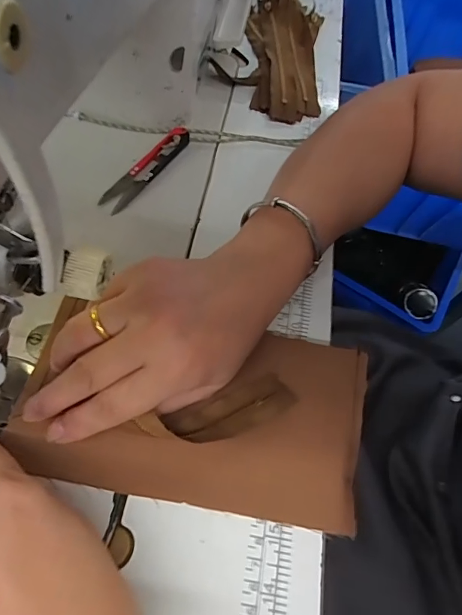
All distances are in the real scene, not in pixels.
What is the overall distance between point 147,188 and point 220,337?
170 mm

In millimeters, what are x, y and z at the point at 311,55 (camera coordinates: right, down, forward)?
(89, -279, 454)

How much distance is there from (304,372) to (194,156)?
0.215m

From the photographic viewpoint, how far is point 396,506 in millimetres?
380

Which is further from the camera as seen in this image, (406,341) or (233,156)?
(406,341)

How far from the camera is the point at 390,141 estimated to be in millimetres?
318

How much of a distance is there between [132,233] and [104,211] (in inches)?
1.08

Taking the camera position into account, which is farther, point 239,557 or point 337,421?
point 337,421

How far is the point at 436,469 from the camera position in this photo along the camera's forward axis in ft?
1.226

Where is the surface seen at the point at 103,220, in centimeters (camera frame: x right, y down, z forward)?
(-9.7, -6.7, 32.3)

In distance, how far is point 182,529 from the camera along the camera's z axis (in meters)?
0.236

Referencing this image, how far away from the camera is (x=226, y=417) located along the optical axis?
0.866 ft

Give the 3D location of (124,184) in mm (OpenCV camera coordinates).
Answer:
(-86, -99, 338)

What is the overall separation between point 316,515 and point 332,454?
0.115 feet

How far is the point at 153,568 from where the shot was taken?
8.99 inches

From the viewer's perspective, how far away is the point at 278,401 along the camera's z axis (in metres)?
0.269

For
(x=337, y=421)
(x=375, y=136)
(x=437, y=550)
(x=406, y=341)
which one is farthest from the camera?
(x=406, y=341)

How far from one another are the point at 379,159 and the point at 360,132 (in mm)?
26

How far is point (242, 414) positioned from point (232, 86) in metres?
0.328

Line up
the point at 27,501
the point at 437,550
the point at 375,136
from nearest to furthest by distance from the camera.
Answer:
the point at 27,501, the point at 375,136, the point at 437,550

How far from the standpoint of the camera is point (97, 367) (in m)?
0.226

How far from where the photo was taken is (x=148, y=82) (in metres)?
0.334

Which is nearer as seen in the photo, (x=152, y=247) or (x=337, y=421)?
(x=337, y=421)
